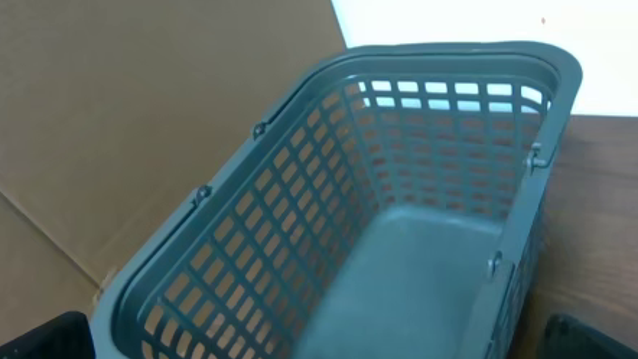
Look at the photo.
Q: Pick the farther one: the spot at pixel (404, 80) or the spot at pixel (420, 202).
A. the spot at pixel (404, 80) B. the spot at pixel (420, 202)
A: B. the spot at pixel (420, 202)
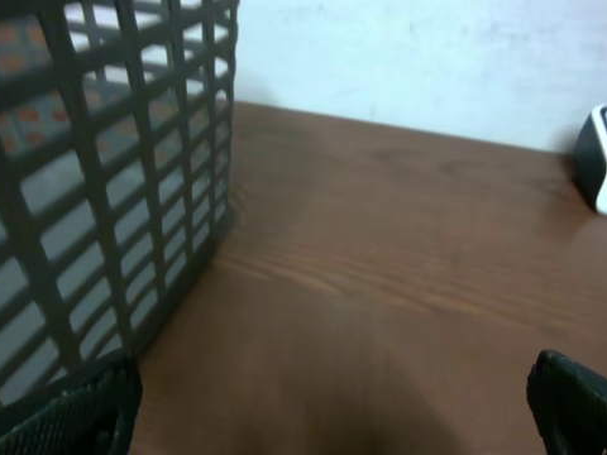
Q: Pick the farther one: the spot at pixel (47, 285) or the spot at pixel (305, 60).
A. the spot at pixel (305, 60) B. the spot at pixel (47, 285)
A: A. the spot at pixel (305, 60)
